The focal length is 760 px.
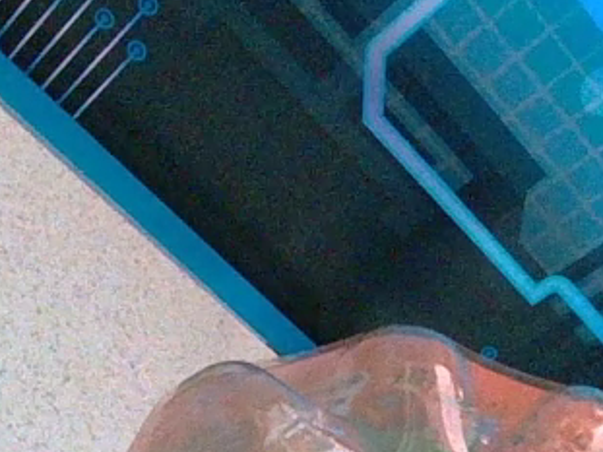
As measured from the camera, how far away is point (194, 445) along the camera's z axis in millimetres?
72

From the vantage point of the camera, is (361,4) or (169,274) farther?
(169,274)

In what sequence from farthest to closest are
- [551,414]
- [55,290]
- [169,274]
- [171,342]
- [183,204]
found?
[183,204], [169,274], [171,342], [55,290], [551,414]

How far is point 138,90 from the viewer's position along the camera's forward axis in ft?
2.311

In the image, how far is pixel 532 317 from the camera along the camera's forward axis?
0.727 meters

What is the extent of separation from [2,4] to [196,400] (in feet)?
2.291

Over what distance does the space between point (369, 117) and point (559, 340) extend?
29.7cm

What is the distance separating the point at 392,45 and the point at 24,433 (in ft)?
1.314

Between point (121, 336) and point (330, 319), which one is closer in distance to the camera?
point (121, 336)

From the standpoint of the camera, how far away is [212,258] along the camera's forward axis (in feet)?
2.483

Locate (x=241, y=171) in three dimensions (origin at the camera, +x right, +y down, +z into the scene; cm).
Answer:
(-5.4, -5.0, 72.0)

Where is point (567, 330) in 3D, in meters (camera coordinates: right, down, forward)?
(0.265, 0.105, 0.726)

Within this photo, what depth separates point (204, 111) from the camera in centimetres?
70.0

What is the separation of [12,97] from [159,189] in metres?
0.148

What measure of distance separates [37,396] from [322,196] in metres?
0.306

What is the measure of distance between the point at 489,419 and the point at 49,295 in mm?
547

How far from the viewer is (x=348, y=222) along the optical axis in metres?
0.719

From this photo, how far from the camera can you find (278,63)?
662mm

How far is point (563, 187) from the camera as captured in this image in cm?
65.6

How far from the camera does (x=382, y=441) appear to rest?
7.0cm

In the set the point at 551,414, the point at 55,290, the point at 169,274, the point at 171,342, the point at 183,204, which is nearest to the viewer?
the point at 551,414

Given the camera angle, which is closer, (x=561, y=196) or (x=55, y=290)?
(x=55, y=290)

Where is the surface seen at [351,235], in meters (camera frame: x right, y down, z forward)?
(0.050, 0.010, 0.725)
